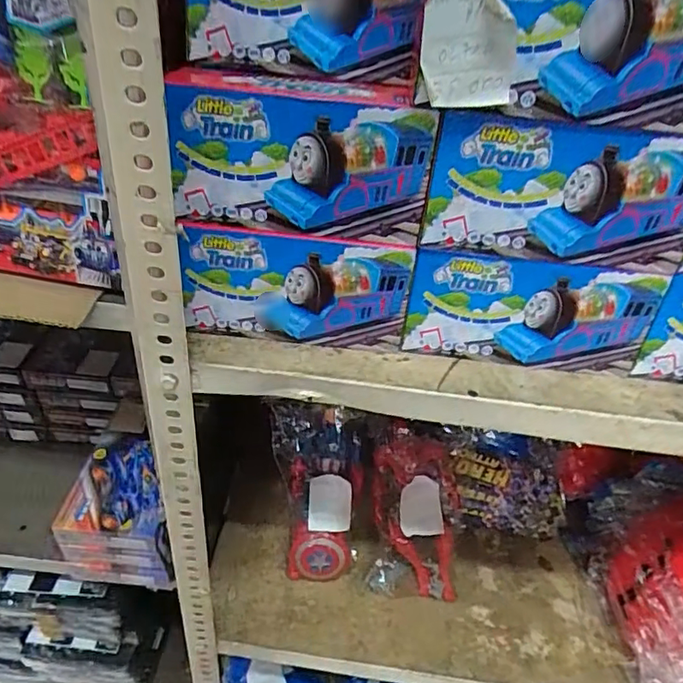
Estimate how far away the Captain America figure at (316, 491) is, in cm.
73.5
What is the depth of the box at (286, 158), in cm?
39.8
